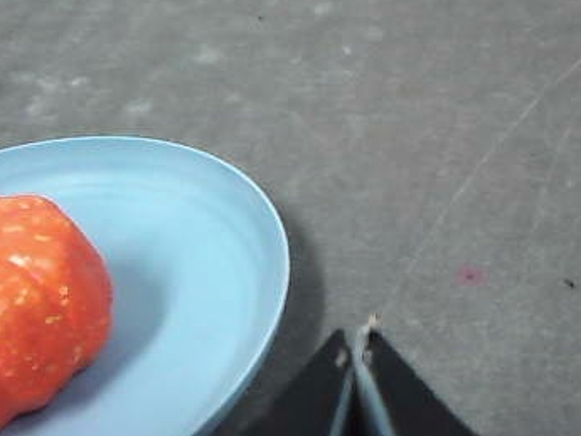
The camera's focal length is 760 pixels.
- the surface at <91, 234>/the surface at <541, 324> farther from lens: the surface at <91, 234>
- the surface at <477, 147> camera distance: 35.6 cm
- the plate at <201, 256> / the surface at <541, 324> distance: 13.7 cm
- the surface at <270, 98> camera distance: 41.6 cm
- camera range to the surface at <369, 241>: 31.5 cm
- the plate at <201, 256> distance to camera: 31.5 cm
